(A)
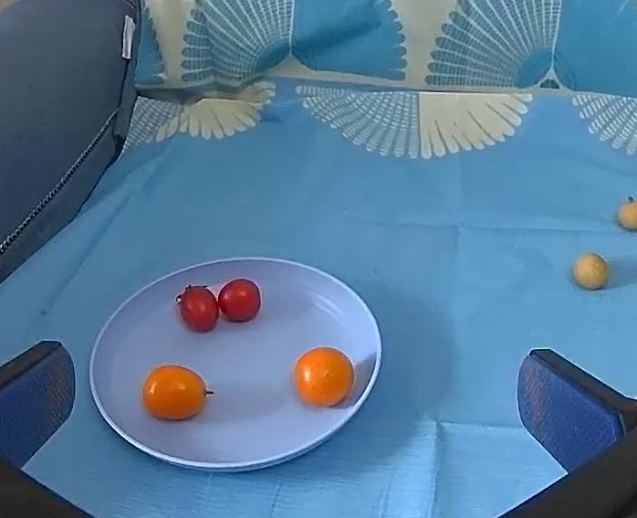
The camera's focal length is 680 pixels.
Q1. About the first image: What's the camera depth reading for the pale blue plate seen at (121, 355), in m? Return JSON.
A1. {"estimate_m": 0.469}

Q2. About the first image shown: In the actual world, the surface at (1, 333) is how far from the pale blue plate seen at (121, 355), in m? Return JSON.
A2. {"estimate_m": 0.103}

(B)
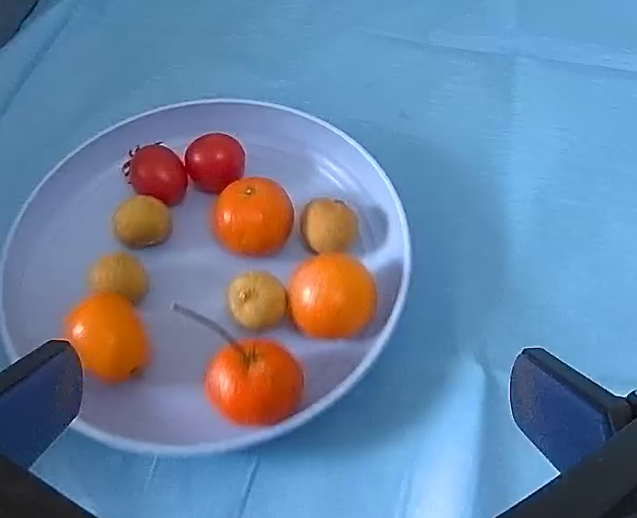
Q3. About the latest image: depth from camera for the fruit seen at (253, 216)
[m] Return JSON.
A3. {"estimate_m": 0.318}

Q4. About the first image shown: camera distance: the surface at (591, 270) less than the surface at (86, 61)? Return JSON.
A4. {"estimate": true}

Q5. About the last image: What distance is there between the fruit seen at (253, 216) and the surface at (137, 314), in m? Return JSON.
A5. {"estimate_m": 0.072}

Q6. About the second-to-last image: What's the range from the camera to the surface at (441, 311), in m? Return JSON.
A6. {"estimate_m": 0.505}

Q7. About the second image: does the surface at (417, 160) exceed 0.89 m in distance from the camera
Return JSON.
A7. {"estimate": false}

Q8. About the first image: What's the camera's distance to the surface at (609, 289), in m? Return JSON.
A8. {"estimate_m": 0.503}

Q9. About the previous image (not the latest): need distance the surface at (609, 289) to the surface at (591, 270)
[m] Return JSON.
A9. {"estimate_m": 0.023}

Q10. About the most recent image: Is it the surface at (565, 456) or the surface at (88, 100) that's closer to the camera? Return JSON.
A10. {"estimate": "surface at (565, 456)"}

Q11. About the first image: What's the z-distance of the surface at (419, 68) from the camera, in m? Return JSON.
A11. {"estimate_m": 0.740}

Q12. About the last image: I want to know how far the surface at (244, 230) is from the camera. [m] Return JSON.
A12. {"estimate_m": 0.319}

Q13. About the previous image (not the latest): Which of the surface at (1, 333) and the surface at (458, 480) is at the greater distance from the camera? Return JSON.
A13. {"estimate": "surface at (1, 333)"}

